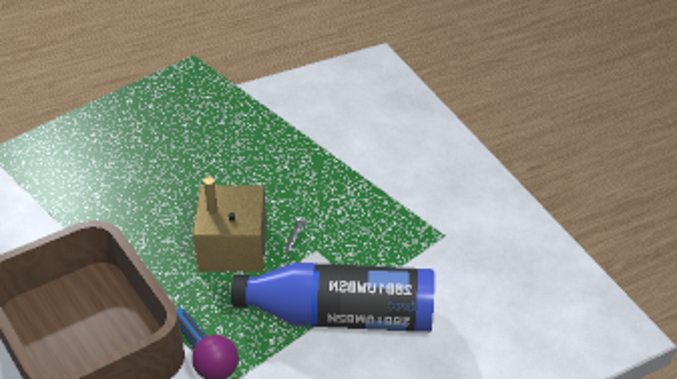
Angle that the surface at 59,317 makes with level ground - 0°
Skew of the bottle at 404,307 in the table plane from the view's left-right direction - 4°
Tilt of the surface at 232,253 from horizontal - 90°
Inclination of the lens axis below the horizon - 42°
